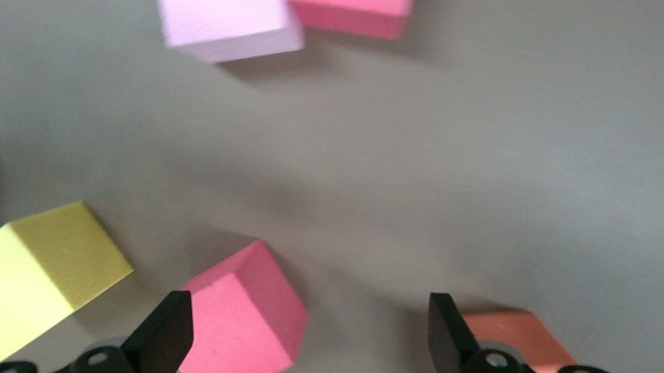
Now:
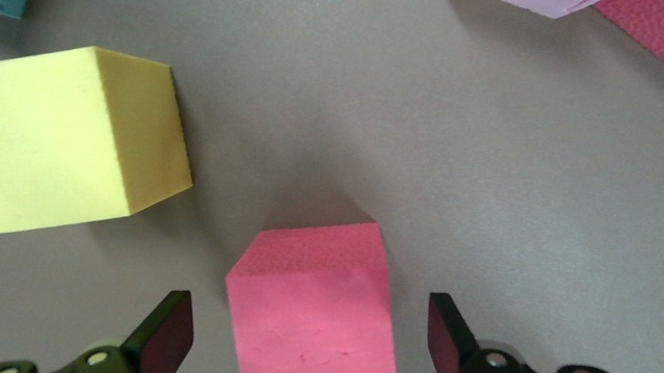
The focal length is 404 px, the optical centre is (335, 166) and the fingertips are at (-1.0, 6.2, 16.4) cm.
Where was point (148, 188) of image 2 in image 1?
[86, 288]
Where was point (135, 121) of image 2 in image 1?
[59, 251]
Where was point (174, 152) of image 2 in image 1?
[105, 255]
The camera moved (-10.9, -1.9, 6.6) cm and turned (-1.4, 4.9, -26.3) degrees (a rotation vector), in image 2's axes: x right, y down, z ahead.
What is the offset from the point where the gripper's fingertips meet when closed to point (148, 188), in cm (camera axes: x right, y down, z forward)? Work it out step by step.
Same point in image 1: (86, 288)
Lens distortion: small
Without the rotation = (86, 288) rotated by (1.4, -4.9, 26.3) degrees = (9, 147)
Shift in x = 9 - 148 = -139 px
Pixels from centre = 9 - 335 = -326 px
Depth = (focal length × move right - pixels from centre × move ahead) / shift = (404 × (-10.9) - (-326) × 6.6) / (-139) = (-4403.6 - (-2151.6)) / (-139) = -2252 / (-139) = 16.2 cm
Right of the camera = (x - centre x) × depth / focal length = (148 - 335) × 16.2 / 404 = -7.5 cm
Down from the camera = (y - centre y) × depth / focal length = (188 - 166) × 16.2 / 404 = 0.9 cm
Offset = (right, down, depth) - fingertips = (-7.5, 0.9, 16.2) - (-1.0, 6.2, 16.4) = (-6.5, -5.3, -0.2) cm
Is that point where the fingertips would close? no
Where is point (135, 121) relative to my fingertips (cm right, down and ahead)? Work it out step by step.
Same point in image 1: (59, 251)
Lens distortion: small
Without the rotation = (59, 251) rotated by (1.4, -4.9, 26.3) degrees = (-1, 99)
Shift in x = -1 - 135 = -136 px
Pixels from centre = -1 - 335 = -336 px
Depth = (focal length × move right - pixels from centre × move ahead) / shift = (404 × (-10.9) - (-336) × 6.6) / (-136) = (-4403.6 - (-2217.6)) / (-136) = -2186 / (-136) = 16.1 cm
Right of the camera = (x - centre x) × depth / focal length = (135 - 335) × 16.1 / 404 = -8.0 cm
Down from the camera = (y - centre y) × depth / focal length = (121 - 166) × 16.1 / 404 = -1.8 cm
Offset = (right, down, depth) - fingertips = (-8.0, -1.8, 16.1) - (-1.0, 6.2, 16.4) = (-7.0, -8.0, -0.3) cm
Is that point where the fingertips would close? no
